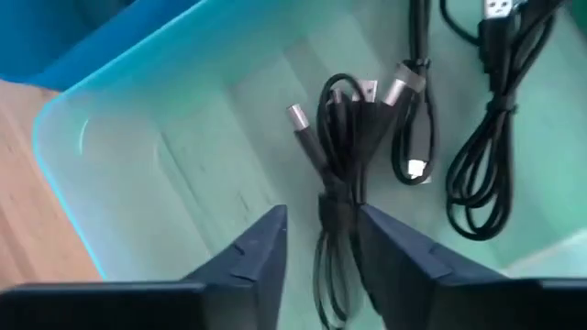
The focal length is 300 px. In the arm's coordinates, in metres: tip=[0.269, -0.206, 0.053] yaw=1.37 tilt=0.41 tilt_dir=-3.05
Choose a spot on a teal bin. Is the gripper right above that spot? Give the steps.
Teal bin: at (170, 155)
Spot straight below the gripper: (330, 204)
Error right in the image ≈ -0.100 m
Error up in the image ≈ 0.027 m
Image right, in the arm's axes = (cos(yaw), sin(yaw)) = (cos(1.37), sin(1.37)) = (0.199, 0.980)
Image up, in the arm's axes = (-sin(yaw), cos(yaw)) = (-0.980, 0.199)
Move = error right × image right + error up × image up = -0.100 × (0.199, 0.980) + 0.027 × (-0.980, 0.199) = (-0.046, -0.093) m
New position = tip + move = (0.269, -0.206) + (-0.046, -0.093) = (0.223, -0.299) m
Length of the move = √((-0.046)² + (-0.093)²) = 0.104 m
Lined up (within 0.02 m)? 0.104 ≥ 0.02, so no
